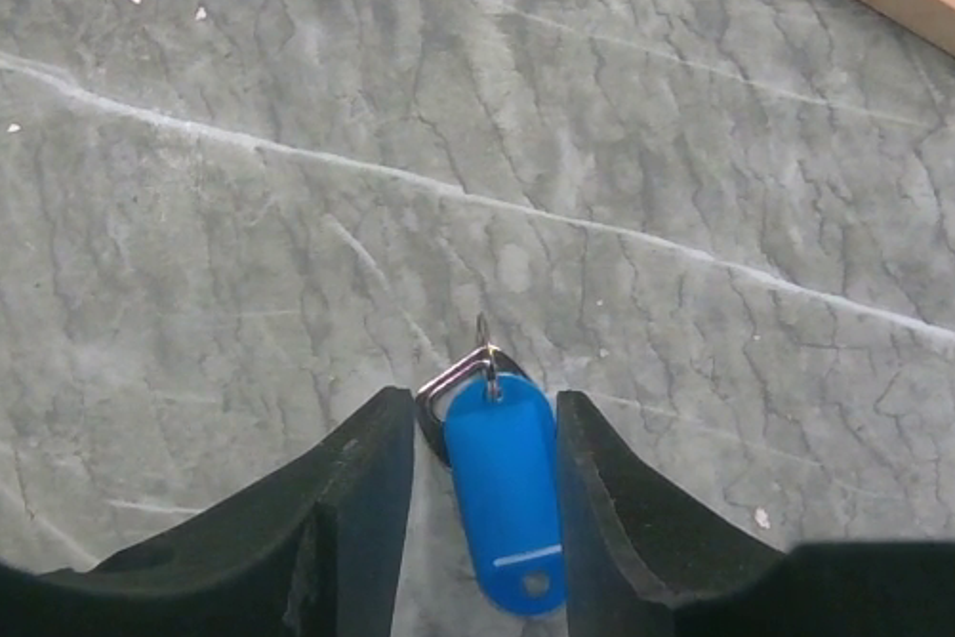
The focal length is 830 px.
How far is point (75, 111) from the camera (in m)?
0.168
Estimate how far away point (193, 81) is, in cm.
17.0
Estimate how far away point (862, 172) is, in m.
0.178
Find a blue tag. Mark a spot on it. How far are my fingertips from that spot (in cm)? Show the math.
Where the fingertips would meet: pixel (478, 411), depth ~ 14.9 cm
Blue tag: pixel (498, 430), depth ~ 16.3 cm
Ahead = object depth - fingertip depth = 16.3 - 14.9 = 1.4 cm
Right of the fingertips ~ 0.3 cm
Down from the fingertips ~ 0.6 cm
Straight-line distance = sqrt(ahead**2 + right**2 + down**2) = sqrt(1.4**2 + 0.3**2 + 0.6**2) = 1.6 cm
